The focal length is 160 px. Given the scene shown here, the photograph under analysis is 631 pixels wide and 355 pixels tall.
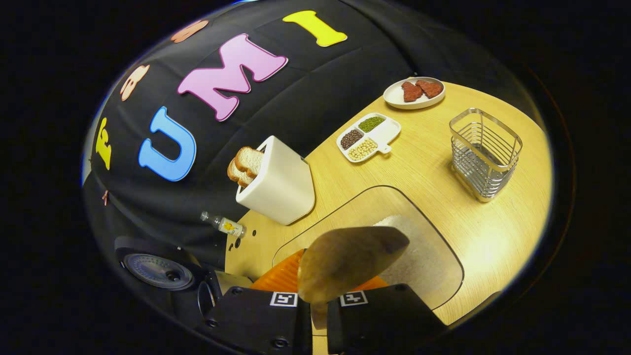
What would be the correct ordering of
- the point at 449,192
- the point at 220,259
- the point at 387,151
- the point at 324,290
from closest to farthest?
the point at 324,290 → the point at 449,192 → the point at 387,151 → the point at 220,259

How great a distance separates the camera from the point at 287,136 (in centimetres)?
59.5

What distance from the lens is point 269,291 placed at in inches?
2.56

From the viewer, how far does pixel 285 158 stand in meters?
0.381

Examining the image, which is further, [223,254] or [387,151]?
[223,254]

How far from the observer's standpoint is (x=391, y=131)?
0.341 meters

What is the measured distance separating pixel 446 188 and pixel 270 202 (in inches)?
13.59

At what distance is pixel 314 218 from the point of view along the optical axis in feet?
1.226

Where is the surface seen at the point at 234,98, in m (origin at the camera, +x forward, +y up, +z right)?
(0.443, 0.343, -0.293)

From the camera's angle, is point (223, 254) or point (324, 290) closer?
point (324, 290)

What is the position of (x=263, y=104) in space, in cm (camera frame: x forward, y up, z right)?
(49.5, 31.9, -18.8)

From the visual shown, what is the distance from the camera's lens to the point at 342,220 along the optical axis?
0.311 m

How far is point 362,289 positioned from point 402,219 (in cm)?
19.7

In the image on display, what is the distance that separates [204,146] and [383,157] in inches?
24.43

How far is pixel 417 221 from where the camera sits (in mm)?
207

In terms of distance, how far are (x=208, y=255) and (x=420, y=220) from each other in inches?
43.35

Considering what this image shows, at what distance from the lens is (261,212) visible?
1.157ft
